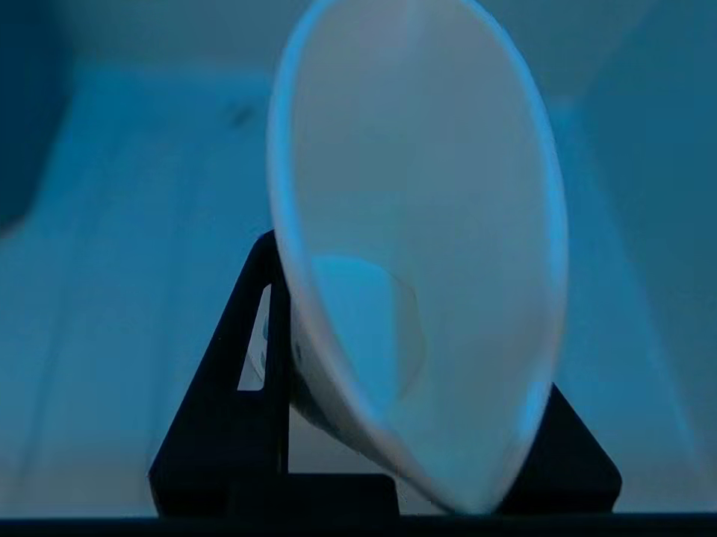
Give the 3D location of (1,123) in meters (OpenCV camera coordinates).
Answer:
(-0.109, -0.045, 0.139)

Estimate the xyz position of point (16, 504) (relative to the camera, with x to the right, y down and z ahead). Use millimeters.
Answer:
(-90, 62, 119)

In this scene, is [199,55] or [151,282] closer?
[151,282]

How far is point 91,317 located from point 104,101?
0.09 m

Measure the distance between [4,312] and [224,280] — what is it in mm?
67

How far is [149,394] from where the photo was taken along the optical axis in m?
0.14

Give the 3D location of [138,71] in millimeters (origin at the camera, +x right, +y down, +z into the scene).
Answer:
(-87, -78, 185)

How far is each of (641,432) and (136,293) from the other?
0.16 m

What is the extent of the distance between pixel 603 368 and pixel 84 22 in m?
0.22

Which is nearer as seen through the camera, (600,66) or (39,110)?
(39,110)

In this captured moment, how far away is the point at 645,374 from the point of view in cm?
16.7

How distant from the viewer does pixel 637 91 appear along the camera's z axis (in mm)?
182

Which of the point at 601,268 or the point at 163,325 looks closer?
the point at 163,325

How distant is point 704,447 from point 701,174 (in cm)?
8.2

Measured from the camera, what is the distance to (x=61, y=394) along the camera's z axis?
0.431 feet

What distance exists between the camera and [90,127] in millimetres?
171

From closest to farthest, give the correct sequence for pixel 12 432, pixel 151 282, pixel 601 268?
pixel 12 432 < pixel 151 282 < pixel 601 268

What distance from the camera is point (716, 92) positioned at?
153mm

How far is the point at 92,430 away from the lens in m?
0.13

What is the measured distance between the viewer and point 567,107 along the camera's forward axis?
8.43 inches

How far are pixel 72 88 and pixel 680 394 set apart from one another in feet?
0.77

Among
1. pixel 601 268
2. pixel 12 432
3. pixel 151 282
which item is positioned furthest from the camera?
pixel 601 268

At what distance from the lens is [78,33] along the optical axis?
0.17m
